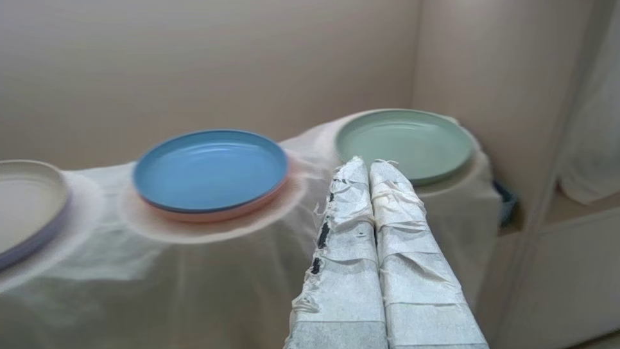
[request] Which sits further from the lens, point (203,275) or point (512,304)?
1. point (512,304)
2. point (203,275)
[reply] 1
[request] Camera distance of point (534,306)?
1. 199.7 cm
2. 116.3 cm
3. 67.7 cm
[reply] 3
[request] What distance is the plate near (404,144) from the camera at?
1. 134.8 cm
2. 63.2 cm
3. 197.0 cm
4. 92.3 cm
[reply] 2
[request] Along the viewing direction, how far away is point (148,53)?
1. 31.8 cm
2. 292.5 cm
3. 139.6 cm
4. 66.6 cm
[reply] 4
[request] What's the straight distance from point (534,306) over to the plate near (404,144)?
1. 72.4 cm
2. 51.3 cm
3. 102.2 cm
4. 36.3 cm
[reply] 4
